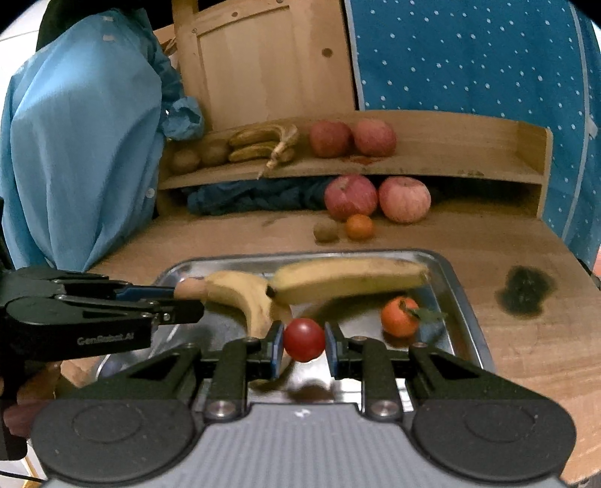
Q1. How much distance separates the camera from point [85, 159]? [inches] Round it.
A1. Around 13 inches.

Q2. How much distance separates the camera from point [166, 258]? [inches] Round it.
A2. Around 14 inches.

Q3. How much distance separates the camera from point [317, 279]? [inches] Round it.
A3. Around 8 inches.

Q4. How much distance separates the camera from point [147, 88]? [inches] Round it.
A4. Around 16 inches.

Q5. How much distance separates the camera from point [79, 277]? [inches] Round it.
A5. Around 7 inches.

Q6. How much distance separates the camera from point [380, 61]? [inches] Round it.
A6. Around 14 inches.

